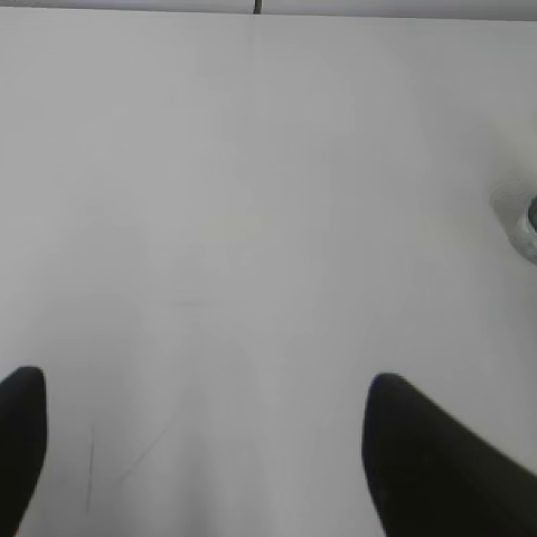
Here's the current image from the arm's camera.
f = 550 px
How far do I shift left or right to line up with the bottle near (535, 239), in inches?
10.2 right
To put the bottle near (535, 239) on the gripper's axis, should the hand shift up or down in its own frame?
down
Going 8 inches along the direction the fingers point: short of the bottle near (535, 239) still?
yes
